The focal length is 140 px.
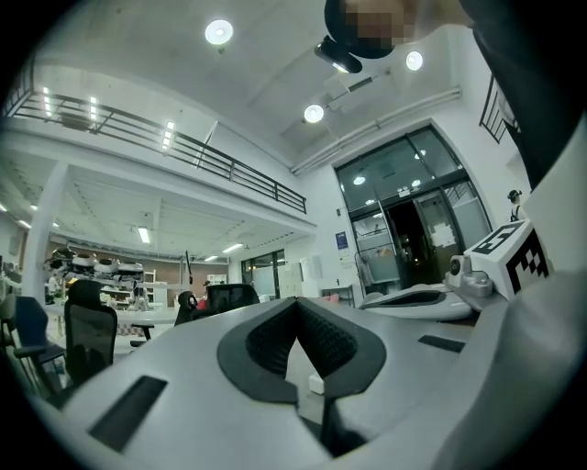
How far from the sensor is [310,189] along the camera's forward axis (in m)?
4.883

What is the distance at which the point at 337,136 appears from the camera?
13.713ft

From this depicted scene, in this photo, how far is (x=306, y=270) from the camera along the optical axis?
13.196ft

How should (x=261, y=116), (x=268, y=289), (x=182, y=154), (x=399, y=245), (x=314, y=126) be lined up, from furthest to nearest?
(x=268, y=289) → (x=314, y=126) → (x=261, y=116) → (x=399, y=245) → (x=182, y=154)

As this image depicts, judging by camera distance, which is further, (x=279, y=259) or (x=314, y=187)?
(x=279, y=259)

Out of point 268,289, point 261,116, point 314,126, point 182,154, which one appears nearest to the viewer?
point 182,154

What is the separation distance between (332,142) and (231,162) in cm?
360.6

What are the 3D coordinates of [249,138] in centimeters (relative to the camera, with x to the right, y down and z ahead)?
(-132.0, -274.8, 355.0)

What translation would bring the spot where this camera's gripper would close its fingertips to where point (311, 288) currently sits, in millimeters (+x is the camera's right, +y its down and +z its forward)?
(471, 1596, 3638)

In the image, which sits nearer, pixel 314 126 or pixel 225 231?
pixel 225 231

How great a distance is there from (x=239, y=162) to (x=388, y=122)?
457.3 centimetres

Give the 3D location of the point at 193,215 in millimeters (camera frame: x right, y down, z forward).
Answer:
(-2275, -349, 2691)

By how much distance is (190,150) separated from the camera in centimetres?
213.9

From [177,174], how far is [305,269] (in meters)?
3.777

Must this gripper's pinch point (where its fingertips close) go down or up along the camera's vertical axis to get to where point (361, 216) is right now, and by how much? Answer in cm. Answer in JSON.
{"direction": "up", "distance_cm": 49.1}

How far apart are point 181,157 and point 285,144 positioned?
3771 mm

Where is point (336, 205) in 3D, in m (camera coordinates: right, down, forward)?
(1.298, -0.803, 4.181)

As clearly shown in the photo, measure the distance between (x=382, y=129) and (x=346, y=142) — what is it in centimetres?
130.1

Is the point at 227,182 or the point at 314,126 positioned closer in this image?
the point at 227,182

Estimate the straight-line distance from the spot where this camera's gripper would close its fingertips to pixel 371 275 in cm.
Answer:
387.7

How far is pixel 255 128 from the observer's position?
11.841ft

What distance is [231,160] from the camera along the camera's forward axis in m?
2.777

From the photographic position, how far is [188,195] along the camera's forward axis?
1.765m

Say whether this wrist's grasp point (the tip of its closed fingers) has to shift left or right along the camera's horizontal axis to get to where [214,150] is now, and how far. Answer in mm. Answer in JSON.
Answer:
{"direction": "left", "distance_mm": 1704}

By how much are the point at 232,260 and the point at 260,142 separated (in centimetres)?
566.6

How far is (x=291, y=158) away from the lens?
15.926 ft

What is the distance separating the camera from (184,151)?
1955 mm
